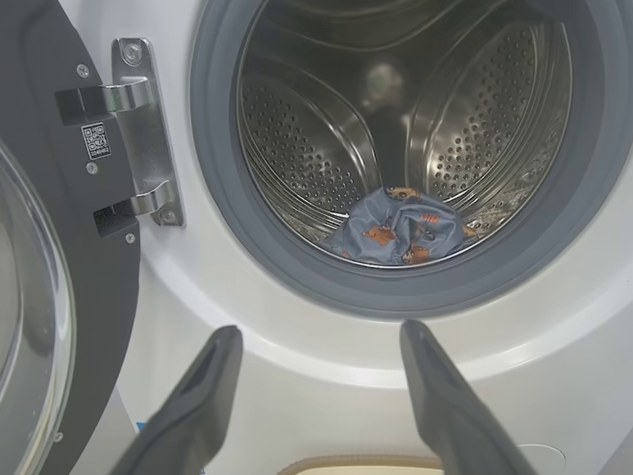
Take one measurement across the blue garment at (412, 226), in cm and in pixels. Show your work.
Real size: about 13.8 cm
Endpoints: (341, 226), (466, 226)
Apparent size = 466 - 341 = 125 px
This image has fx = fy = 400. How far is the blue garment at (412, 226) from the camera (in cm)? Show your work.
Depth = focal length * real size / apparent size = 400 * 13.8 / 125 = 44.2 cm
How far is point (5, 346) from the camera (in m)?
0.210
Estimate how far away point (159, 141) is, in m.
0.288
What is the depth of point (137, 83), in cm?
25.9
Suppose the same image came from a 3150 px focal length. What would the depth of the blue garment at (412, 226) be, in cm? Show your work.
Depth = focal length * real size / apparent size = 3150 * 13.8 / 125 = 347.8 cm
